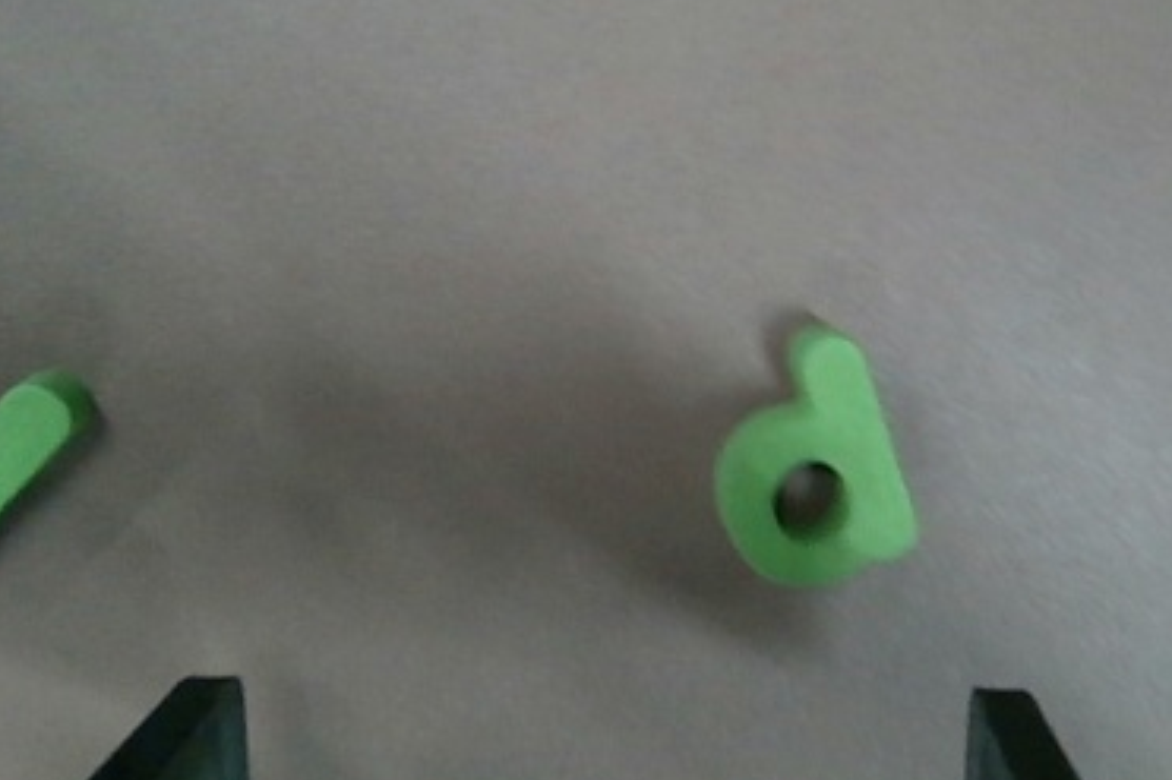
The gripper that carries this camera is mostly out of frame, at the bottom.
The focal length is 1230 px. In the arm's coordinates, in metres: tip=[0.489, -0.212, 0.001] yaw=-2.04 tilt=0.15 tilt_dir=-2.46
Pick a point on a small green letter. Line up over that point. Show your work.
Small green letter: pixel (826, 443)
Spot straight below the gripper: (604, 716)
Gap right in the image ≈ 0.030 m
Gap up in the image ≈ 0.040 m
Image right, in the arm's axes = (cos(yaw), sin(yaw)) = (cos(-2.04), sin(-2.04)) = (-0.452, -0.892)
Image up, in the arm's axes = (-sin(yaw), cos(yaw)) = (0.892, -0.452)
Move = gap right × image right + gap up × image up = 0.030 × (-0.452, -0.892) + 0.040 × (0.892, -0.452) = (0.022, -0.045) m
New position = tip + move = (0.489, -0.212) + (0.022, -0.045) = (0.511, -0.257) m
Distance to move = √(0.022² + (-0.045)²) = 0.050 m
Lined up to begin with (within 0.02 m)? 0.050 ≥ 0.02, so no
